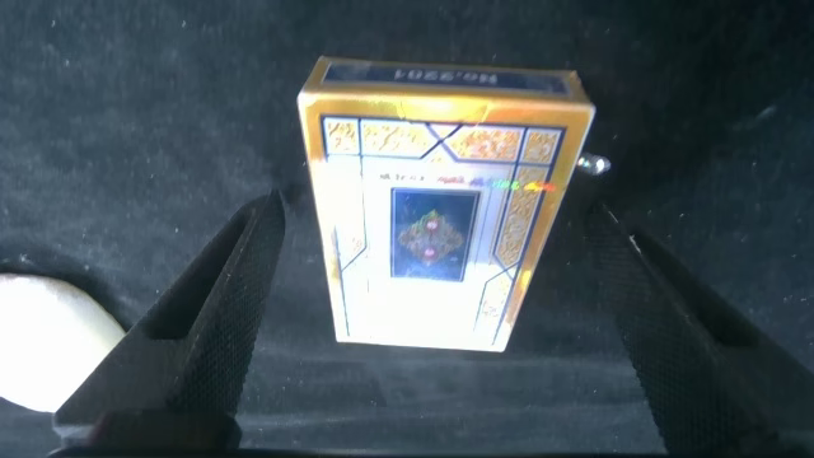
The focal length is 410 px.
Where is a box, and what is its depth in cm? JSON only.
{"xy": [445, 141], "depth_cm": 9.2}
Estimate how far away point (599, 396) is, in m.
0.195
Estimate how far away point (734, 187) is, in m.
0.112
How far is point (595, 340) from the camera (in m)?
0.165
